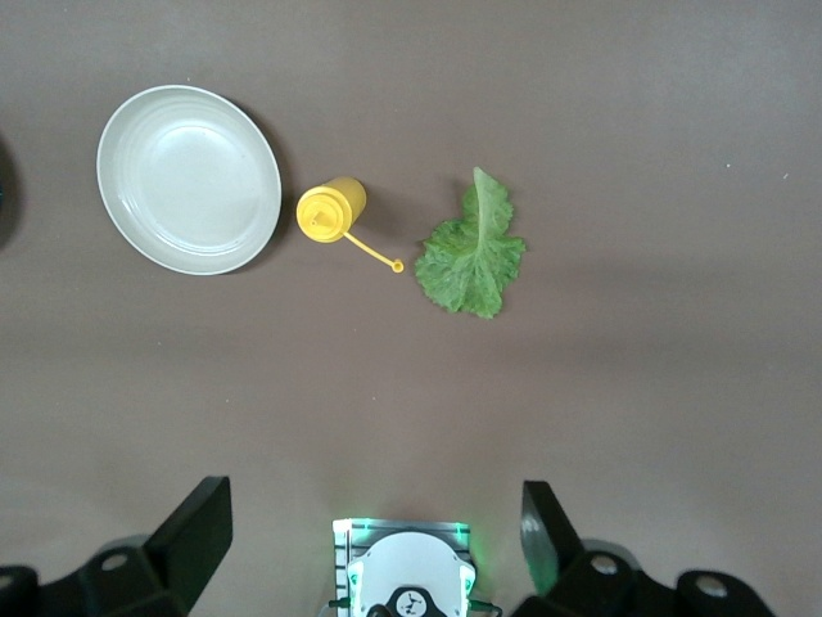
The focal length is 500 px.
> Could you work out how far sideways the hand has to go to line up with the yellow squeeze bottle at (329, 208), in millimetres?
For the yellow squeeze bottle at (329, 208): 56 millimetres to the left.
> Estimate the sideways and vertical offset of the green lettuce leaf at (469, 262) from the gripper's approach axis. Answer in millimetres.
The alignment correction needed for the green lettuce leaf at (469, 262) in the tool frame is 77 millimetres to the right and 67 millimetres up.
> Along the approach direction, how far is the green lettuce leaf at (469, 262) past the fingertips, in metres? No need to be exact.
0.40 metres along the approach axis.
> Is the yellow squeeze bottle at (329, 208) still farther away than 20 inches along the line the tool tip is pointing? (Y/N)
N
